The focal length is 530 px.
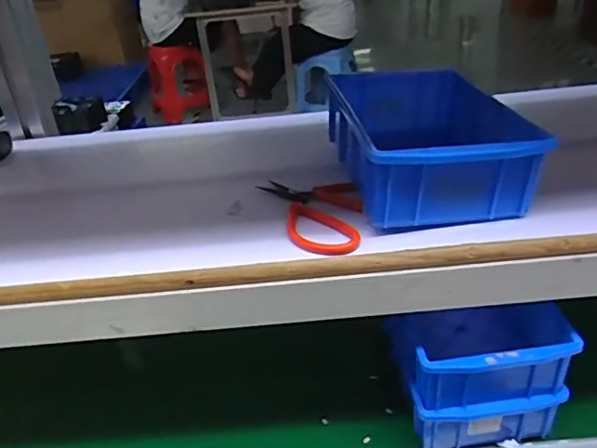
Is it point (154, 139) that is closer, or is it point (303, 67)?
point (154, 139)

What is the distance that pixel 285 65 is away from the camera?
2782mm

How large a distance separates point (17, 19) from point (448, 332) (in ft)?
1.906

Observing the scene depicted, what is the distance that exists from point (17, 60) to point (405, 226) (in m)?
0.485

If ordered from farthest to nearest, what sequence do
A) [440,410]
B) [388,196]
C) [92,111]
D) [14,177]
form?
[92,111] > [14,177] > [440,410] > [388,196]

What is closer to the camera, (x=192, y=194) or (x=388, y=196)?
(x=388, y=196)

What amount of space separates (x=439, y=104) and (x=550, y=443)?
33.3cm

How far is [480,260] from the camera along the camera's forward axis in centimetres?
38.2

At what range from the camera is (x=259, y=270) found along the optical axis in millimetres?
378

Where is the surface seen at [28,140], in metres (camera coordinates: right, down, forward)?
(-0.309, -0.095, 0.606)

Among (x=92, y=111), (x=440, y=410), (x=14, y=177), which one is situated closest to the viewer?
(x=440, y=410)

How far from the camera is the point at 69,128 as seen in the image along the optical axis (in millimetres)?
2559

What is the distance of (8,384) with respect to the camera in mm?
587

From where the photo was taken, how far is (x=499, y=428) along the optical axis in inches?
19.09

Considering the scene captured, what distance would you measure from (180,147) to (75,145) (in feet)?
0.398

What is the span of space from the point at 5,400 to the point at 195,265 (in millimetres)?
342

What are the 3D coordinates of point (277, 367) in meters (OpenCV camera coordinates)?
(-0.025, 0.170, 0.625)

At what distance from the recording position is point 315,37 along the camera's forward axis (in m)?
2.619

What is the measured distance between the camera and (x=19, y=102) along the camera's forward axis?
0.613m

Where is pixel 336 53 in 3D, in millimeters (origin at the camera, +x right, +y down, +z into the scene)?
(188, -851, 2643)

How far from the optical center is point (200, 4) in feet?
8.633

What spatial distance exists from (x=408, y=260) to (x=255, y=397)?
33.1 cm

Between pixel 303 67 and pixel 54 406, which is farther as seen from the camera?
pixel 303 67
